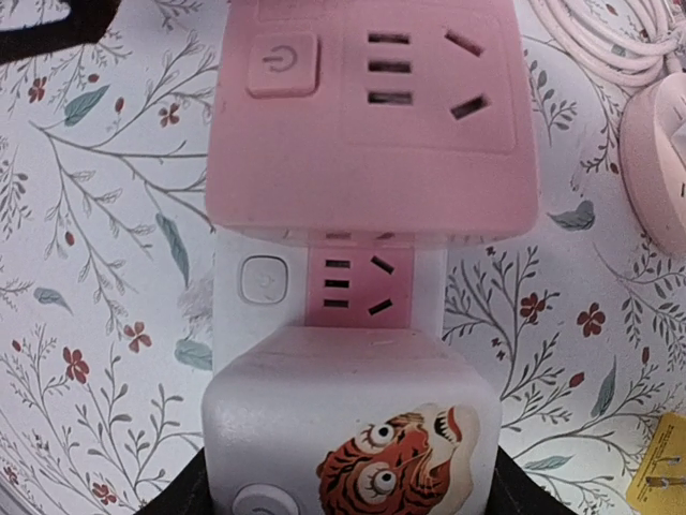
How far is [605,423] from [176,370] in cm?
21.4

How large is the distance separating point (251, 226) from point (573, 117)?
16.9 cm

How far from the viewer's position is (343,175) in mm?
58

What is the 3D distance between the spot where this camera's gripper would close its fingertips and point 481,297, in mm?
84

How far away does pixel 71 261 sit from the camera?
5.80 inches

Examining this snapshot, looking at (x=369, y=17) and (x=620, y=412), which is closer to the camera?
(x=369, y=17)

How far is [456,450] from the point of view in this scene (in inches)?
2.22

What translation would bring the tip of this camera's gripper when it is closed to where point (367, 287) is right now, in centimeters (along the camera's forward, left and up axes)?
(2.2, -0.6, 4.2)

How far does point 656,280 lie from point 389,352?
170 millimetres

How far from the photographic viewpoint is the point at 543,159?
0.484 ft

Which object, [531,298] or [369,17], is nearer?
[369,17]

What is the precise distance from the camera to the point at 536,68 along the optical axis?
0.488ft

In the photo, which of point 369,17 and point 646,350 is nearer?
point 369,17

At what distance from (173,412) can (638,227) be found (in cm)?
24.6

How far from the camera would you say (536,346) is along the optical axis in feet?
0.476

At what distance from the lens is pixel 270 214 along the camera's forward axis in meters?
0.059

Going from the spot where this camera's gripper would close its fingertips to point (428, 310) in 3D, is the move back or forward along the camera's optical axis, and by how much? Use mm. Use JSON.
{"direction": "forward", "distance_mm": 23}

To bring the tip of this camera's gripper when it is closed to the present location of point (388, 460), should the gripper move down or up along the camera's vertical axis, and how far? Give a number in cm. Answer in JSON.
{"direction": "up", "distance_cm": 1.7}

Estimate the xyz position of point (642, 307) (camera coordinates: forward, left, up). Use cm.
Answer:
(14.5, -15.5, -2.7)

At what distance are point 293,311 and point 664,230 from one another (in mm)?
176

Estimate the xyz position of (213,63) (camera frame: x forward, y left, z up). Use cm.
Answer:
(15.0, 6.2, 9.1)

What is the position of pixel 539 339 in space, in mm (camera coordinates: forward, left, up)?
(145, -87, -38)

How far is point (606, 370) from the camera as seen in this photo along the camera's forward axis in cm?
14.4

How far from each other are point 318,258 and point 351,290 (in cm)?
1.4

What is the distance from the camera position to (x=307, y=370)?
63mm
